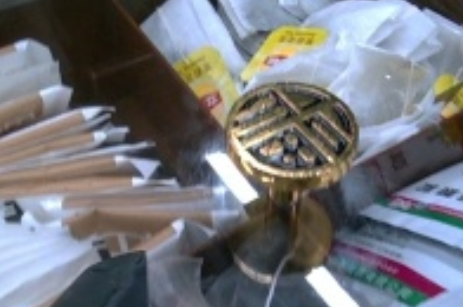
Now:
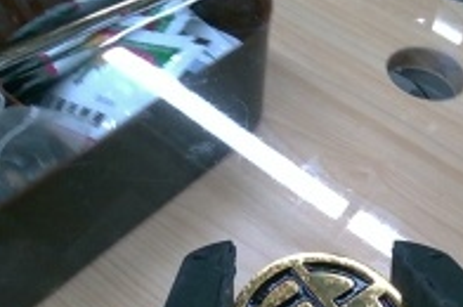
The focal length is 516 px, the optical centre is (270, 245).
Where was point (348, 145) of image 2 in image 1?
out of view
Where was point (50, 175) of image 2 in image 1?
out of view
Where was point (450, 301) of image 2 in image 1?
on the gripper
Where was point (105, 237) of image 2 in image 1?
out of view
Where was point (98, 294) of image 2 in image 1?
out of view
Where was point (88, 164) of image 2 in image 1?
out of view
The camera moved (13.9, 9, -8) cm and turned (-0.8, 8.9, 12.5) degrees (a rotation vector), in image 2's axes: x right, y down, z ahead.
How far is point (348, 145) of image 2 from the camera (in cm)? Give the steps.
Match in image 1: out of view, so can't triangulate
Estimated depth ≈ 28.1 cm
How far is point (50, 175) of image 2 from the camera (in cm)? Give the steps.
Match in image 1: out of view, so can't triangulate
Estimated depth ≈ 17.9 cm
